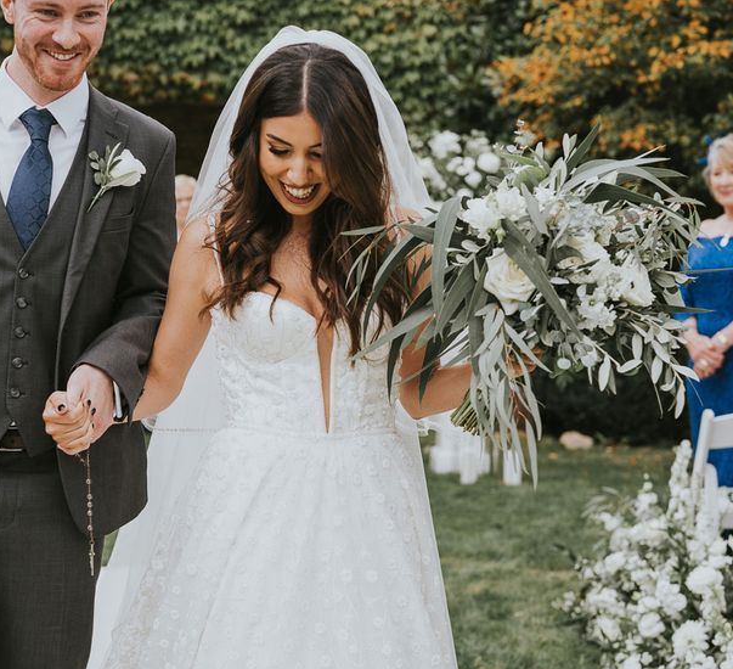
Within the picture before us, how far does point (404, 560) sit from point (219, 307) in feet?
2.32

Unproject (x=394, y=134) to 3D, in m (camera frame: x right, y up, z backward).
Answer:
(0.07, 0.50, -3.18)

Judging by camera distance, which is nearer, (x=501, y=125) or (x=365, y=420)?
(x=365, y=420)

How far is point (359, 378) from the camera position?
2.88 meters

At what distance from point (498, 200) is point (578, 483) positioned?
729 cm

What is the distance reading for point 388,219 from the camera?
2934 millimetres

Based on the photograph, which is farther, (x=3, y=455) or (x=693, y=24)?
(x=693, y=24)

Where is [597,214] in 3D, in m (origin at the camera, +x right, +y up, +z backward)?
(0.45, 0.24, -2.48)

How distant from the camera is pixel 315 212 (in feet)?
9.77

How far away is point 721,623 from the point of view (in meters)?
4.23

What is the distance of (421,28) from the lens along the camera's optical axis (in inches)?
461

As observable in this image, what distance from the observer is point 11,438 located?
2.68 m

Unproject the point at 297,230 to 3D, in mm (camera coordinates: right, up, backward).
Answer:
(-164, 246, -2990)

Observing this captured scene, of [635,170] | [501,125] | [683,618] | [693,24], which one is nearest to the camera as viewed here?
[635,170]

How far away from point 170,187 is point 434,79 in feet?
29.5

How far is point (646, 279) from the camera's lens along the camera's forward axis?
2.55m

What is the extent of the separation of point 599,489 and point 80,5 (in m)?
7.25

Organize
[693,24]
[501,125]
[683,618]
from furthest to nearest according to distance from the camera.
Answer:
[501,125] → [693,24] → [683,618]

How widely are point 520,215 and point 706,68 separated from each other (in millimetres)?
7303

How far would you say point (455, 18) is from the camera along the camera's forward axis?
11665 mm

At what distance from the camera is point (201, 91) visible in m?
12.2

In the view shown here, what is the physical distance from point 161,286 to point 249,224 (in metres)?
0.26

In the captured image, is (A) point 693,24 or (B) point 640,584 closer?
(B) point 640,584
